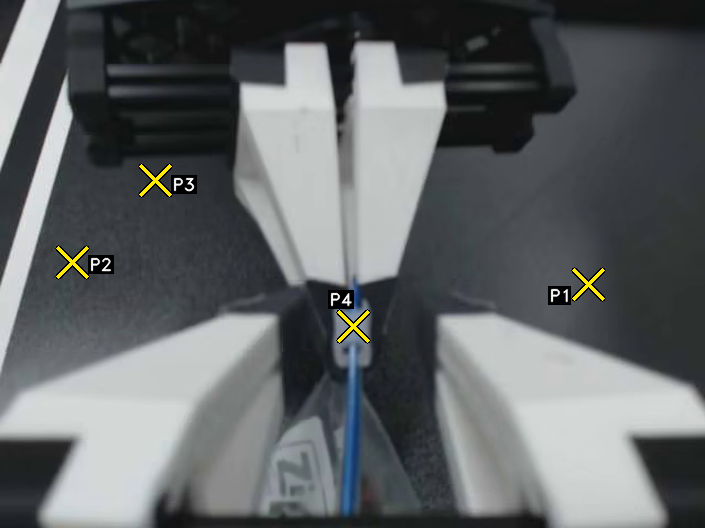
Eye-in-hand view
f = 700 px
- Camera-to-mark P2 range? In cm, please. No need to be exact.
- 28 centimeters
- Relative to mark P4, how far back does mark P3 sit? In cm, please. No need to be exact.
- 15 centimeters
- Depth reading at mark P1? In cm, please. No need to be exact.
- 30 centimeters
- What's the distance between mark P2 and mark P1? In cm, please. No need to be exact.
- 21 centimeters
